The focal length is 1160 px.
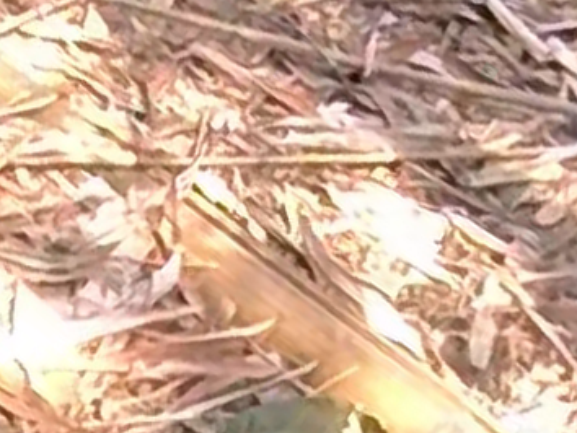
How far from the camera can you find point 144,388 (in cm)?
99.5

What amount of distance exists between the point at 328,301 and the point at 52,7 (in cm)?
53.2

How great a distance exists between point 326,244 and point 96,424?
34.6 centimetres

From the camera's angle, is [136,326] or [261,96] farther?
[261,96]

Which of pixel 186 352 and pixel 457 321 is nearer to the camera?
pixel 186 352

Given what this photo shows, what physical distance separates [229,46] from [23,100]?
0.927ft

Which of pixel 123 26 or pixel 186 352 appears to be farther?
pixel 123 26

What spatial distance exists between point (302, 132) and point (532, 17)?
17.37 inches

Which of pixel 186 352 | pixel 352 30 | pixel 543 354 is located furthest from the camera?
pixel 352 30

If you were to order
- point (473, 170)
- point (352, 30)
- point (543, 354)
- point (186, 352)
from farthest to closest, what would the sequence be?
point (352, 30)
point (473, 170)
point (543, 354)
point (186, 352)

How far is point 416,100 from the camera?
138.8 cm

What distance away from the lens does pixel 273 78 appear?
4.499ft

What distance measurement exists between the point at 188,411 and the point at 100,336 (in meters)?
0.113

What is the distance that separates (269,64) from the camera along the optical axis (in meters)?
1.391

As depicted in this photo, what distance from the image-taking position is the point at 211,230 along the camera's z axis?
3.728ft

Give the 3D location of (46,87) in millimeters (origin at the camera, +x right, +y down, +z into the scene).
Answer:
(-268, -143, 1269)

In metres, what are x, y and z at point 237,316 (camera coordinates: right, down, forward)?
(-0.047, 0.092, 1.076)

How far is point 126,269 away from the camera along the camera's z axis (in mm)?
1097

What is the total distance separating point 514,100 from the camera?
4.698ft

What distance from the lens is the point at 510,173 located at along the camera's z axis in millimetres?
1332

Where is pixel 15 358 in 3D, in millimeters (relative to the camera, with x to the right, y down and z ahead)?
(-236, 123, 1002)

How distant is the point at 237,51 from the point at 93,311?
0.452 metres

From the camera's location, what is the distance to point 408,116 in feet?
4.476
